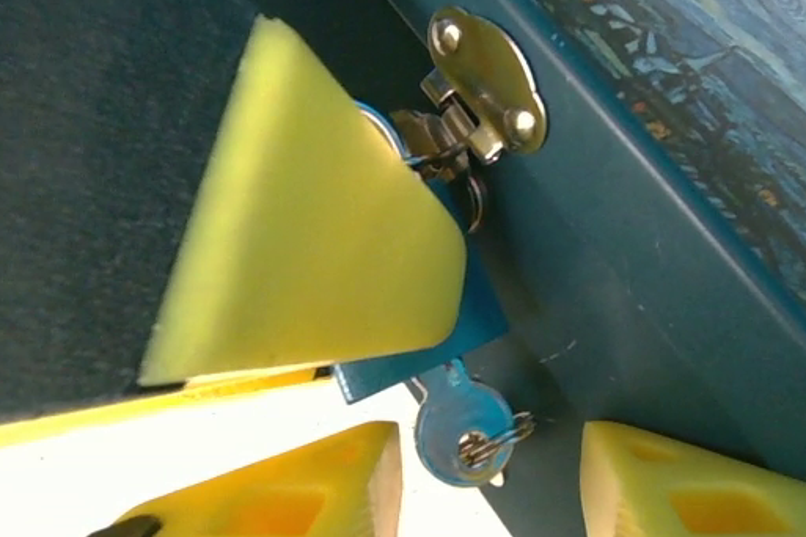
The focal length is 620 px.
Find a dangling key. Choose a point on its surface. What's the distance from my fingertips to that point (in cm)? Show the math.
Where the fingertips would meet: pixel (492, 451), depth ≈ 9.3 cm
Dangling key: pixel (468, 429), depth ≈ 8.4 cm
Forward = object depth − fingertip depth = 8.4 − 9.3 = -0.9 cm
Right of the fingertips ≈ -0.3 cm
Down from the fingertips ≈ -0.6 cm
Straight-line distance = √(forward² + right² + down²) = √((-0.9)² + (-0.3)² + (-0.6)²) = 1.1 cm
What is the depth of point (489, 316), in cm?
8.6
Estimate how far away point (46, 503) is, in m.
0.202
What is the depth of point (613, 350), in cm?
8.5
